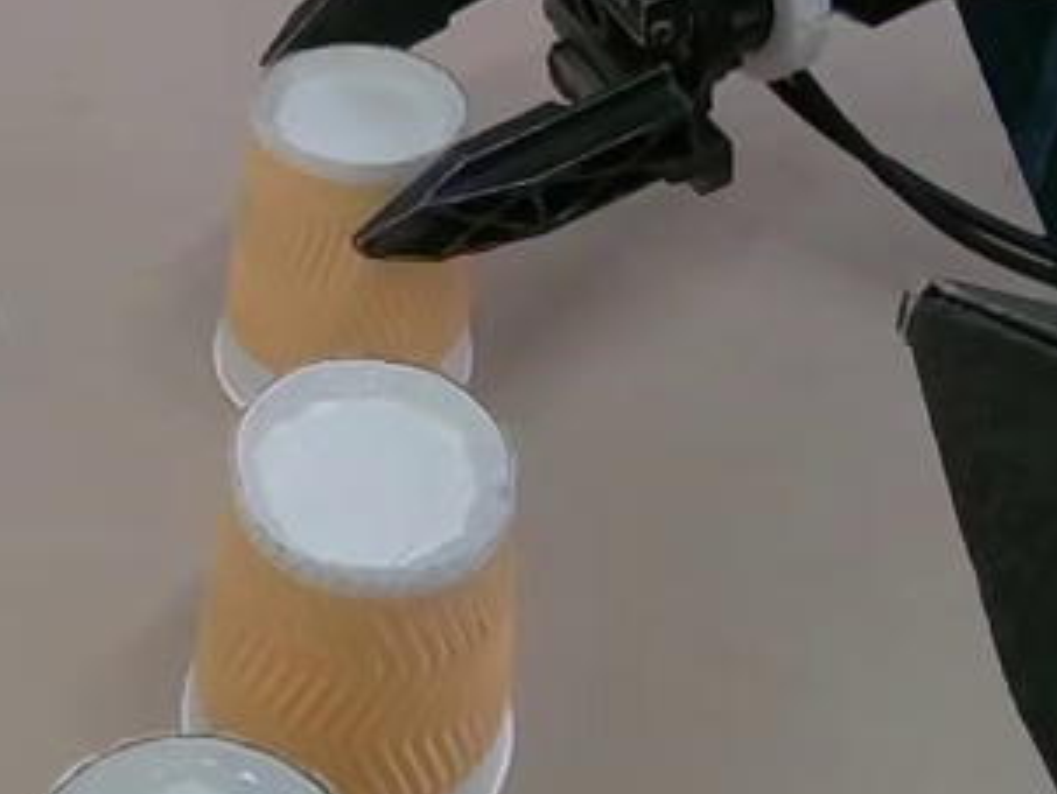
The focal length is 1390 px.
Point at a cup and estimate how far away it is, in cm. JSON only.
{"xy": [355, 634], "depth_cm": 23.9}
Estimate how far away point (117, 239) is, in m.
0.420
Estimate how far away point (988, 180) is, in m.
0.448
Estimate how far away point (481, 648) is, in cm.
25.4
